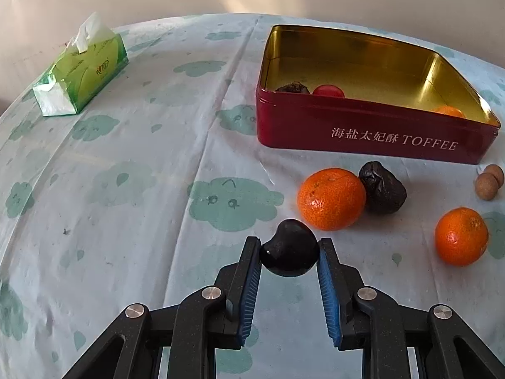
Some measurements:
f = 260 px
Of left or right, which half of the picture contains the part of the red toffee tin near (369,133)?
Right
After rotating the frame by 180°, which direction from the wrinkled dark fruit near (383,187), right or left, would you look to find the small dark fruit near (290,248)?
Right
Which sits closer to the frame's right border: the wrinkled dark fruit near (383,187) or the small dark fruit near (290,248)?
The wrinkled dark fruit
